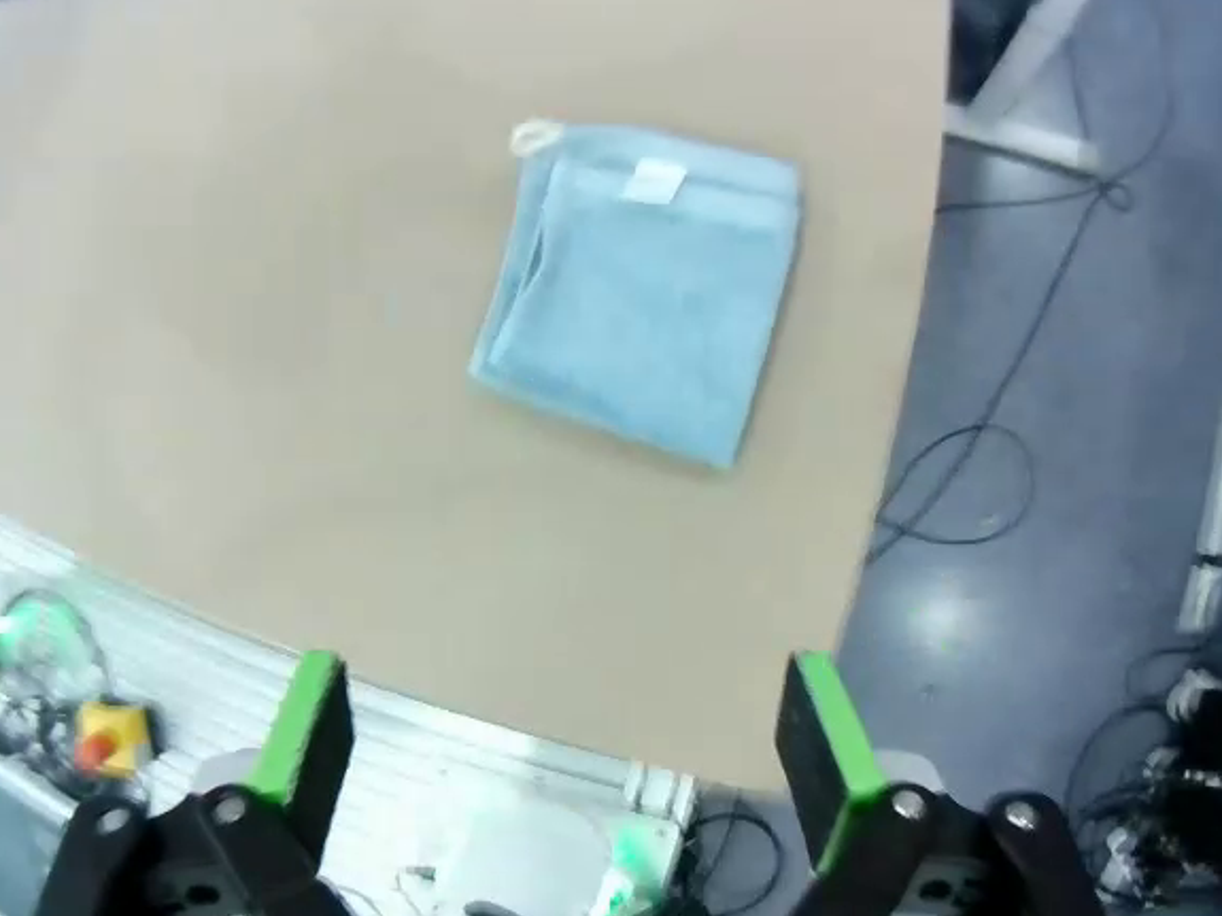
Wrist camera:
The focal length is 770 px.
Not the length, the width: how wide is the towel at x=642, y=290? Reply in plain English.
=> The towel at x=642, y=290: about 0.178 m.
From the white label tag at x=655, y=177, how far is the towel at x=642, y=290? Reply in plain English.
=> That's roughly 0.074 m.
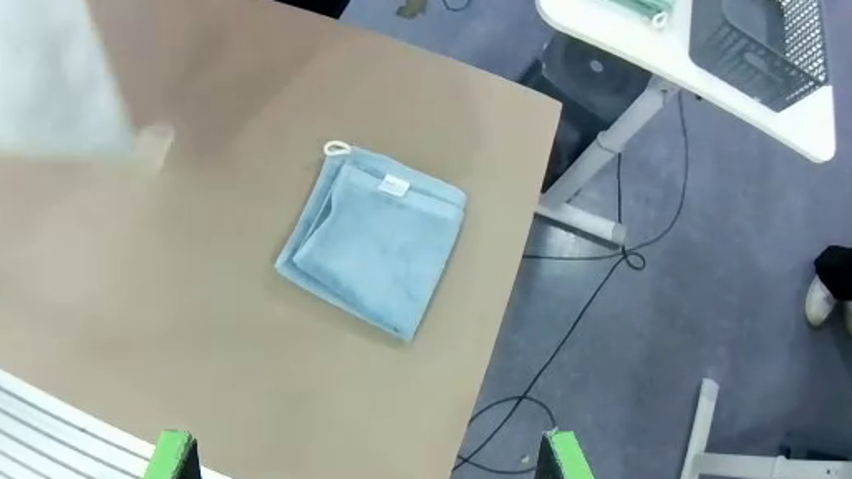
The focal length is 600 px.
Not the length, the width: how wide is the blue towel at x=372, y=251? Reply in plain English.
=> The blue towel at x=372, y=251: about 0.179 m.
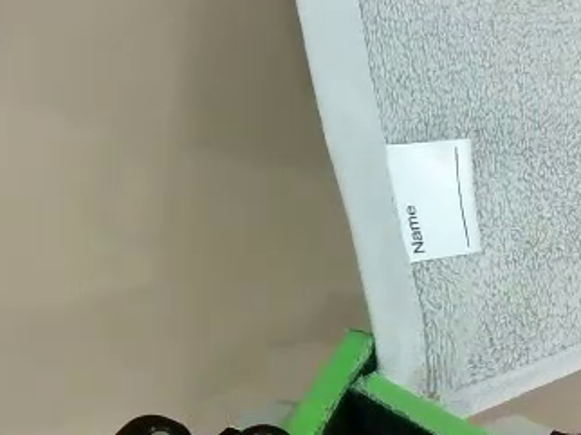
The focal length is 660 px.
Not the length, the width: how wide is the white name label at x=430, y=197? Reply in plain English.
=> The white name label at x=430, y=197: about 0.027 m.
